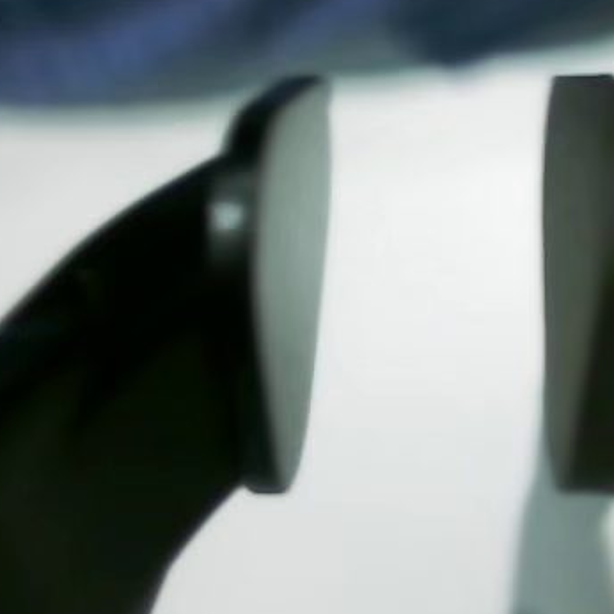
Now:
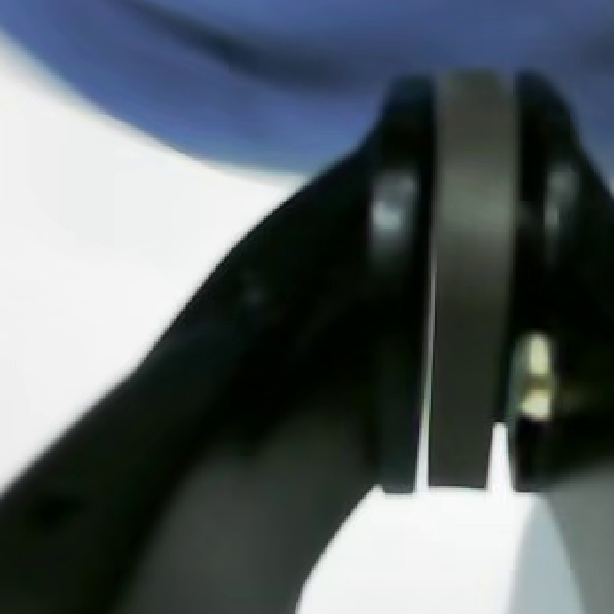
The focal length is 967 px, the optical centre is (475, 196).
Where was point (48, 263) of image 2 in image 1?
out of view
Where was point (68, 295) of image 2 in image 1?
out of view
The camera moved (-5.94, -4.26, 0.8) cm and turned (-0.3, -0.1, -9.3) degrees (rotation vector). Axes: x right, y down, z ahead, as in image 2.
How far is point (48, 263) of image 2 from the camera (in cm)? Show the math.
In image 1: out of view, so can't triangulate
Depth by eye ≈ 26.2 cm
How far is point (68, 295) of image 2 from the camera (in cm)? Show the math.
In image 1: out of view, so can't triangulate
Depth by eye ≈ 25.9 cm
